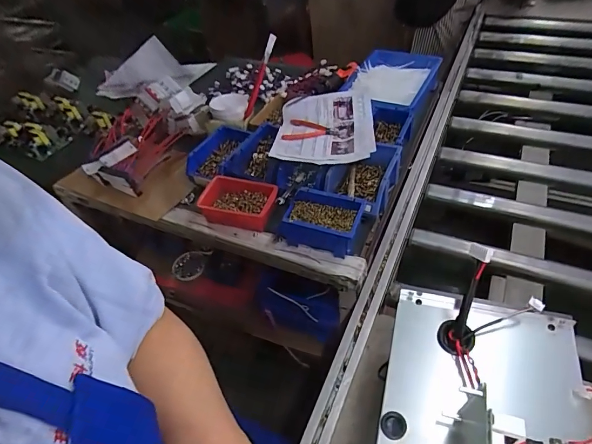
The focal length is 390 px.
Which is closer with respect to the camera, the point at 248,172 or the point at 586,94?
the point at 248,172

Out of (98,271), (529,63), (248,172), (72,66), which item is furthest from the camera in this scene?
(72,66)

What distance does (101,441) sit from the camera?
223 mm

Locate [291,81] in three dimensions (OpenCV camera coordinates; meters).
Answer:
(-0.011, -0.441, 1.220)

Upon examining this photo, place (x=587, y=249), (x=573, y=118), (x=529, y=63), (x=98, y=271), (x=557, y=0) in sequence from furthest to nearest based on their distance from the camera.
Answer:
(x=557, y=0) → (x=587, y=249) → (x=529, y=63) → (x=573, y=118) → (x=98, y=271)

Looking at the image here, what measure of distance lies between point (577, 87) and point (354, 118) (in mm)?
729

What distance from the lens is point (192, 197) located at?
0.885 meters

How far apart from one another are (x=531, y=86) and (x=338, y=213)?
0.839m

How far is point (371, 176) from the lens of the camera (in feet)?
2.776

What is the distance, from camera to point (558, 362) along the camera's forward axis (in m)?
0.434

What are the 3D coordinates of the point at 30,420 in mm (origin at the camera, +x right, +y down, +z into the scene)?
(-126, 95, 193)

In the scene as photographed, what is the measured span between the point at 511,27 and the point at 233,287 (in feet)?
4.437

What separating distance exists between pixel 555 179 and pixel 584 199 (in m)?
0.319

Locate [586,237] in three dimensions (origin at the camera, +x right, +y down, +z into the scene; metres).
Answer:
(1.038, 0.055, 1.330)

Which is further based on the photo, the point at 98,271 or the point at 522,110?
the point at 522,110

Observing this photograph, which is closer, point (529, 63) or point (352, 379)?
point (352, 379)

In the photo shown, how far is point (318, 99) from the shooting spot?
3.290 feet

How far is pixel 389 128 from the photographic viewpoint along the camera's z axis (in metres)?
0.949

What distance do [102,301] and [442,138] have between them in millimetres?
1003

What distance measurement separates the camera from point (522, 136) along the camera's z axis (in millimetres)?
1009

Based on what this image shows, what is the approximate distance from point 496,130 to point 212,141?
747mm

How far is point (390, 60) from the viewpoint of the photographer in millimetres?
1111

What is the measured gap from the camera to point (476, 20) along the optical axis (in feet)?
4.444
